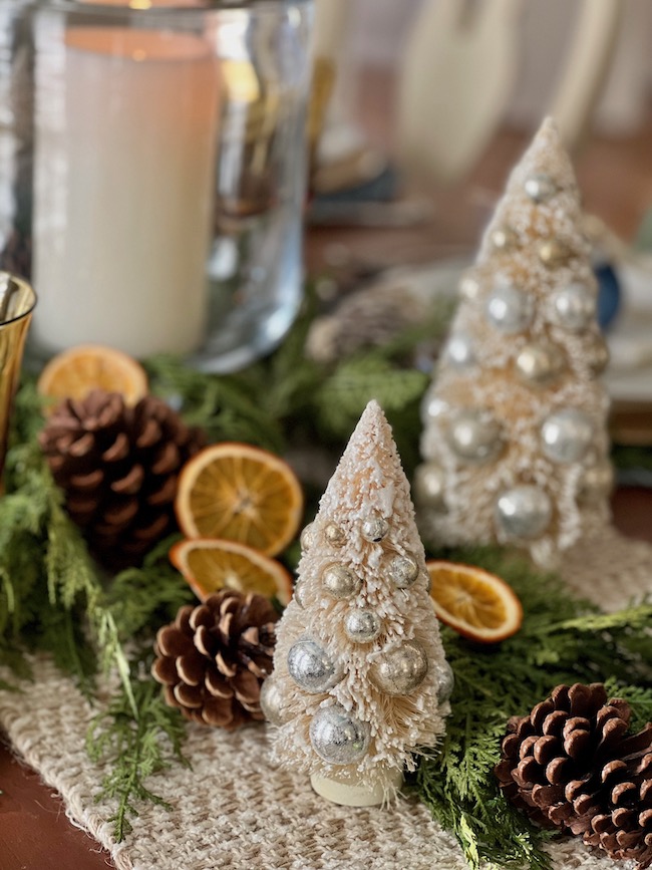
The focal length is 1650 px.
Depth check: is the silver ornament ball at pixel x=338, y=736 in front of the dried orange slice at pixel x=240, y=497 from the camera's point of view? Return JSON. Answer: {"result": true}
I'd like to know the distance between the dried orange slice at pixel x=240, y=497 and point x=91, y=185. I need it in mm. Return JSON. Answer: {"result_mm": 154}
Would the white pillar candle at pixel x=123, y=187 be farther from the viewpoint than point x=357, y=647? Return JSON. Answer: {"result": true}
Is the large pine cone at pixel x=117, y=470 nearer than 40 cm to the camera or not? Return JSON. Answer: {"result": false}
